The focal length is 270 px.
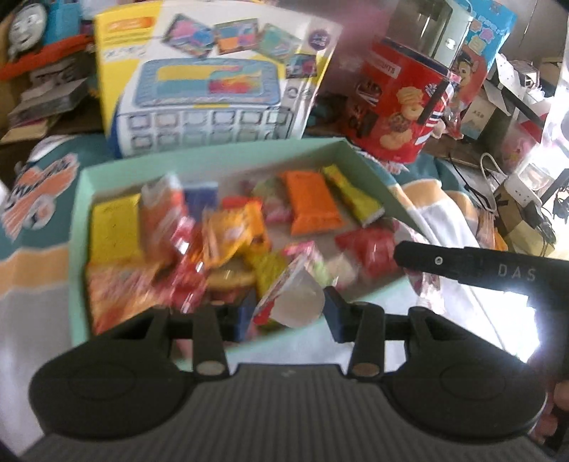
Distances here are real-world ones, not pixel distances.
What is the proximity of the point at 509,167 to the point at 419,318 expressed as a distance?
3.765 ft

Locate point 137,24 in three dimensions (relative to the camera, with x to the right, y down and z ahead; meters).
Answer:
(-0.176, -0.238, 0.202)

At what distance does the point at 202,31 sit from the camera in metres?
0.24

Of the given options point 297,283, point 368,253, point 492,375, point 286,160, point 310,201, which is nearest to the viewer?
point 492,375

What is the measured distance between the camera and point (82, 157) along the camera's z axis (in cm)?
33.1

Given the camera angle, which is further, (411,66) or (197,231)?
(411,66)

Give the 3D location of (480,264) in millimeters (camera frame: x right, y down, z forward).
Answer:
(98, 19, 107)

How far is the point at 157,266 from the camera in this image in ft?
0.72

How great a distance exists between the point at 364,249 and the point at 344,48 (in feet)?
1.74

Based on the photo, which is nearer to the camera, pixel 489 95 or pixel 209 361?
pixel 209 361

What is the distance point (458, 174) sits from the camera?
595 mm

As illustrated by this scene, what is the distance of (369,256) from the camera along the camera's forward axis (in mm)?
302

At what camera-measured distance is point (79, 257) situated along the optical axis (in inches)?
7.97

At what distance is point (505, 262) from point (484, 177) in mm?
826

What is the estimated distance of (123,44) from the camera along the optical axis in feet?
0.70

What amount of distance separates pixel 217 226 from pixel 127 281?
107mm

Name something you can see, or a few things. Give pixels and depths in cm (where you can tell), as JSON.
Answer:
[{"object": "mint-green box", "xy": [79, 220], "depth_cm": 22.0}, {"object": "toy laptop carton", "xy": [213, 82], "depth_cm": 30.6}, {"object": "clear jelly cup", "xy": [297, 300]}, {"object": "red biscuit tin", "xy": [402, 114], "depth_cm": 41.6}]

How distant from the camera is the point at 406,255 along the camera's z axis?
167mm
